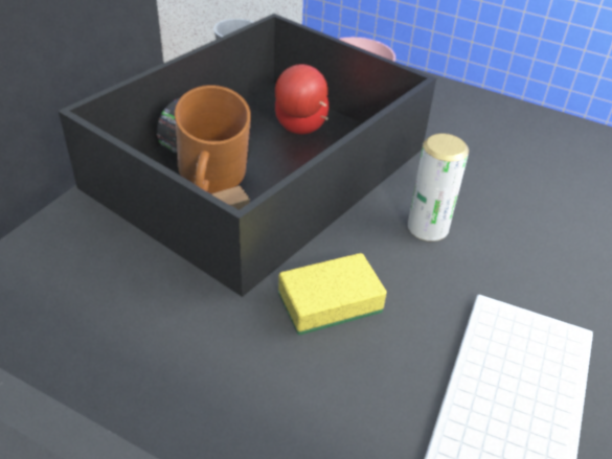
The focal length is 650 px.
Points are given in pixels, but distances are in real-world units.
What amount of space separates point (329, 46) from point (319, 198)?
31.4 centimetres

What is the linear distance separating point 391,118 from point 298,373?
1.194 ft

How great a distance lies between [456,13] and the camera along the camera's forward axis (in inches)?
45.73

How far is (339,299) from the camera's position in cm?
70.8

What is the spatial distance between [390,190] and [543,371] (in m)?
0.339

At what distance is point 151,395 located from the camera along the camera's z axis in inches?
25.57

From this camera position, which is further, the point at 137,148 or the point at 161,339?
the point at 137,148

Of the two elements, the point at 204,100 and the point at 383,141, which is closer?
the point at 204,100

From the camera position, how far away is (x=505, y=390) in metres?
0.652

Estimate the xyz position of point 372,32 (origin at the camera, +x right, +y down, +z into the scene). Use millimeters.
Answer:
(130, -382, 1267)

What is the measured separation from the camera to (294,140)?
986 mm

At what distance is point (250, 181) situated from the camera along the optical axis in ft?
2.976

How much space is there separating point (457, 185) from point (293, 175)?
203 millimetres

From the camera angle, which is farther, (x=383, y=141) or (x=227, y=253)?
(x=383, y=141)

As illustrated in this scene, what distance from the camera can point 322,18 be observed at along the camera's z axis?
1303 millimetres

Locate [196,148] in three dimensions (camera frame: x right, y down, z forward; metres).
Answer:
(-0.124, -0.091, 0.740)

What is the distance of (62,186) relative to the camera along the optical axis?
4.439 ft
